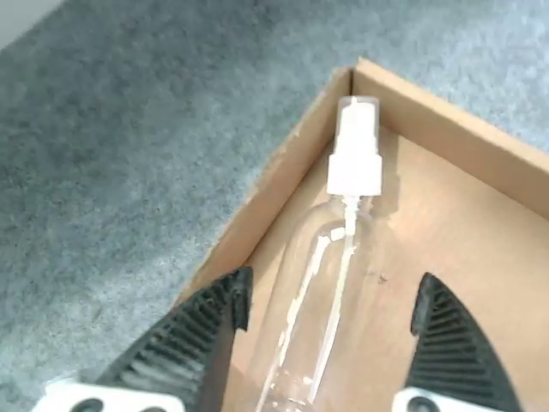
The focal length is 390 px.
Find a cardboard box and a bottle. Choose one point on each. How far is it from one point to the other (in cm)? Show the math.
Cardboard box: at (464, 206), depth ≈ 17.6 cm
Bottle: at (324, 287), depth ≈ 18.0 cm
Offset across the image ≈ 7.4 cm
Depth offset = 18.0 − 17.6 = 0.4 cm
Straight-line distance = √(offset across the image² + depth offset²) = √(7.4² + 0.4²) = 7.4 cm
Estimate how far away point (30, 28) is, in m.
0.238
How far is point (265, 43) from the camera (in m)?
0.206
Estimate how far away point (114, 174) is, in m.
0.216
